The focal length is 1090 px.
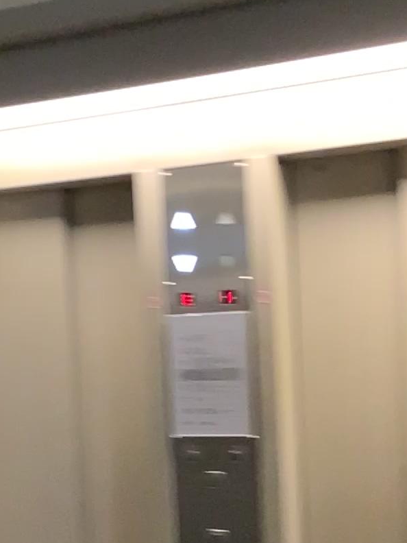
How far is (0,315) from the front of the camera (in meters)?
4.26

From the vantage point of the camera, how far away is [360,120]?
3570mm

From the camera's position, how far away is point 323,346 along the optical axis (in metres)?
3.69

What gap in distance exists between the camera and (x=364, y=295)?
3.69m

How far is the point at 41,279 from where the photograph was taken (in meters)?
4.21

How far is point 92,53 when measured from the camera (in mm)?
3620

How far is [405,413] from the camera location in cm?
360

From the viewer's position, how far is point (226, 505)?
3676 millimetres

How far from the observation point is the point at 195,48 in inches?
138

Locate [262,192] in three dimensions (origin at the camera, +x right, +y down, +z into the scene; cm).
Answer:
(20, -26, 371)
